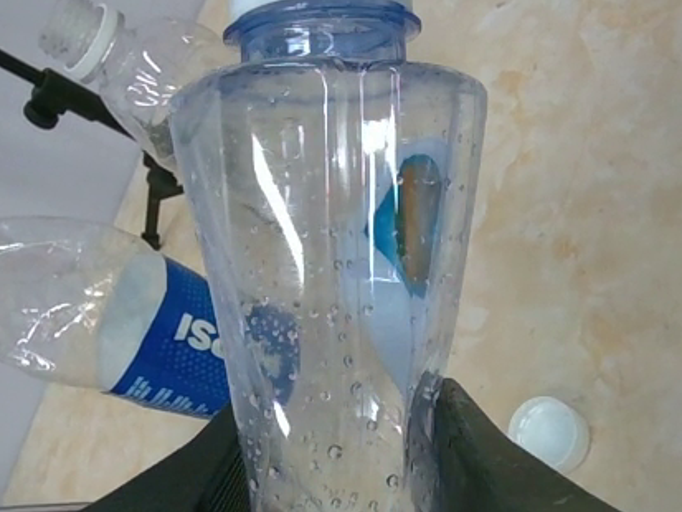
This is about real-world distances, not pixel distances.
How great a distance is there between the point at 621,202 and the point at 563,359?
0.245 feet

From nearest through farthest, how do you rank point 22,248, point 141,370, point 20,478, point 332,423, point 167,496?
point 167,496, point 332,423, point 22,248, point 141,370, point 20,478

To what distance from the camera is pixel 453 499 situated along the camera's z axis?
11.0 cm

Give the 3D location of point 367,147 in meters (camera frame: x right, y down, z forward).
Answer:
(0.004, -0.015, 0.102)

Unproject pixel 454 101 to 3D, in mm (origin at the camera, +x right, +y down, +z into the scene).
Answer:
(17, -23, 108)

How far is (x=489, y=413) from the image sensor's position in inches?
12.75

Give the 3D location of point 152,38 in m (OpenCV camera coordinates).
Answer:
(-0.077, -0.088, 0.299)

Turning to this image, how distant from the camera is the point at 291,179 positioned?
102 millimetres

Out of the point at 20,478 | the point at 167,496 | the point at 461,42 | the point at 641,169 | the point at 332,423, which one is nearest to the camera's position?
the point at 167,496

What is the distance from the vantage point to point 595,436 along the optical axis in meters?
0.28

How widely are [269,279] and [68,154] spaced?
0.63 metres

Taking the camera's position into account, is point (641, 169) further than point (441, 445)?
Yes

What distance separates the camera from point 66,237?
10.59 inches

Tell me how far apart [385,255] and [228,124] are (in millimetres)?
29

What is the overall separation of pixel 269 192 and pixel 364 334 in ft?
0.08

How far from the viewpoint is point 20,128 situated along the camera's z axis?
2.124 feet

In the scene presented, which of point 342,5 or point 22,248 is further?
point 22,248

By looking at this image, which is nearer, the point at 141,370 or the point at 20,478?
the point at 141,370

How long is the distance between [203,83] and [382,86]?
0.086 ft

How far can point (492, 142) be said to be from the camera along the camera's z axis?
0.39m

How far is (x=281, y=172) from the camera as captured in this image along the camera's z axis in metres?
0.10

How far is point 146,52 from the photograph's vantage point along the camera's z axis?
0.973ft

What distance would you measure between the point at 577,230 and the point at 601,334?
53mm
